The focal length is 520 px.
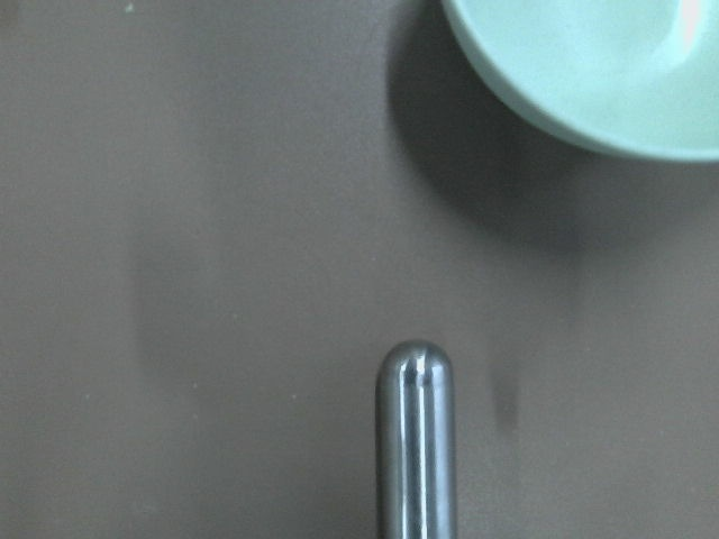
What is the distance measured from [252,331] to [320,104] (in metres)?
0.085

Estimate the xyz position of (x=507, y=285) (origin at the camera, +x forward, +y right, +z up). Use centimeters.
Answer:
(18.6, 5.2, -0.6)

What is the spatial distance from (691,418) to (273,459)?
15.1cm

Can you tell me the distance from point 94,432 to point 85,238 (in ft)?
0.233

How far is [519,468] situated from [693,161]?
11.8 centimetres

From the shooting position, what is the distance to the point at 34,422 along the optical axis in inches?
7.47

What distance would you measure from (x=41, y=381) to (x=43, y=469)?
0.033 meters

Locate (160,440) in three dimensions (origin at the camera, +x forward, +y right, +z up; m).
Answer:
(0.189, -0.073, -0.063)

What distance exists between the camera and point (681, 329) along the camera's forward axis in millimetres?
185

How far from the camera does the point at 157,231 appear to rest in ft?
0.613

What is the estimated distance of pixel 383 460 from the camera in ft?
0.478

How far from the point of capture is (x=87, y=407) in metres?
0.189

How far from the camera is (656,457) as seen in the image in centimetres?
18.7

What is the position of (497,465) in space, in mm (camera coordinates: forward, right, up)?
(188, 49, -71)

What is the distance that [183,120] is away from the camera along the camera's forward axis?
7.30 inches

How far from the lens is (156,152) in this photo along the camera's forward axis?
18.6cm

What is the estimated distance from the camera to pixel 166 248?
18.7cm

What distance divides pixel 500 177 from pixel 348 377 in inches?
3.52
